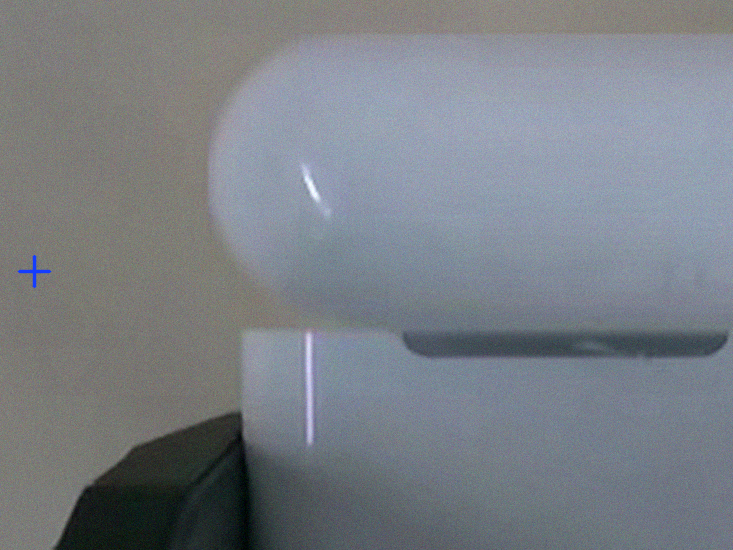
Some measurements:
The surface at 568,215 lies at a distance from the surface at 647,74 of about 1 centimetre.
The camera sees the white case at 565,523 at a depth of 8 centimetres.
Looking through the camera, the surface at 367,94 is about 8 centimetres away.
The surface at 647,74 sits 8 centimetres from the camera.
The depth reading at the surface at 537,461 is 8 centimetres.
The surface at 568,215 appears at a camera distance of 7 centimetres.
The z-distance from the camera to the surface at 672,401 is 8 centimetres.
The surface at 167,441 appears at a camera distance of 9 centimetres.
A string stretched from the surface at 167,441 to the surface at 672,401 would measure 4 centimetres.
